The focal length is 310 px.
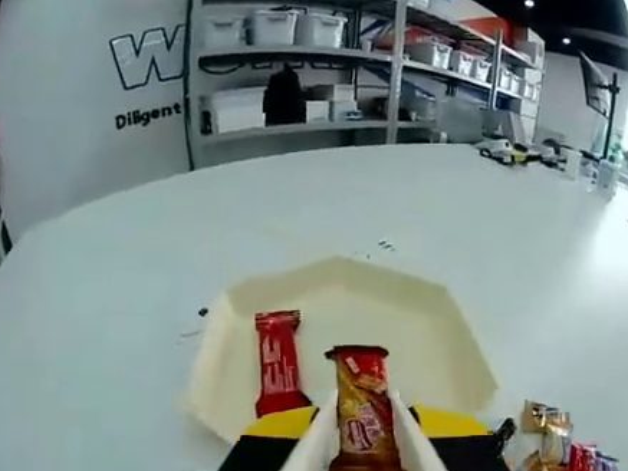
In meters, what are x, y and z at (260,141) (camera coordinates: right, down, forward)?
(-0.436, -0.750, 2.317)

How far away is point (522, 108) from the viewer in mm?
3262

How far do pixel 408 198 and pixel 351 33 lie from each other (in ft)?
8.312

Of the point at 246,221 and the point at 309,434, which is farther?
the point at 246,221

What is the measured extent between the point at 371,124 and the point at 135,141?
175.2 cm

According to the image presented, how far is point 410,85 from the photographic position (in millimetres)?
2778

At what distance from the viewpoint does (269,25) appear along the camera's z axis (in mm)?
1502

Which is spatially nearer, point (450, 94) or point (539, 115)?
point (450, 94)

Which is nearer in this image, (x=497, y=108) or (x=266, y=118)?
(x=266, y=118)

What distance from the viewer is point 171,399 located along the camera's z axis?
180 millimetres

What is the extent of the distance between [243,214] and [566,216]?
66.0 centimetres

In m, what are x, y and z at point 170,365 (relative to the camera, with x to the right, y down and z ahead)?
(-0.120, 0.099, 0.210)

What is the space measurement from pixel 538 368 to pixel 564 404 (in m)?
0.042

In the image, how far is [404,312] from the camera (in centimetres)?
24.1

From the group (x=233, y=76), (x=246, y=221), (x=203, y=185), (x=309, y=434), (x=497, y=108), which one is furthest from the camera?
(x=497, y=108)

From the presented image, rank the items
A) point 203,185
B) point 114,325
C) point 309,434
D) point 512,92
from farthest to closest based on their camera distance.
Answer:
point 512,92
point 203,185
point 114,325
point 309,434

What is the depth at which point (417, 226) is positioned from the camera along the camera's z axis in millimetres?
417

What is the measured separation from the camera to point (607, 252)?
0.357 meters

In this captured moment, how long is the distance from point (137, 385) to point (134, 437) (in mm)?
47

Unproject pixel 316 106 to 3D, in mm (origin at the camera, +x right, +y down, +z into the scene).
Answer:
(-6, -991, 2191)

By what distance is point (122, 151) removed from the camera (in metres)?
1.873

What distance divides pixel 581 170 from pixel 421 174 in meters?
1.076

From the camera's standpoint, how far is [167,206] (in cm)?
53.2
